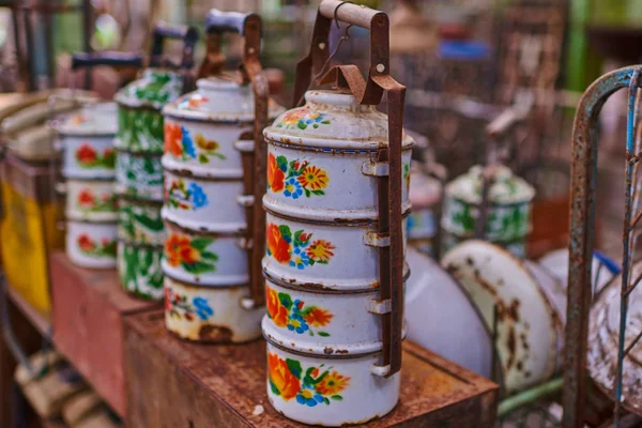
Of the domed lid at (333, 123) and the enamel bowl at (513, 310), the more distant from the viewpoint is the enamel bowl.
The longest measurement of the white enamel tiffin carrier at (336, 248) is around 42.7 cm.
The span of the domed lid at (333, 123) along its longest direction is 14.8 cm.
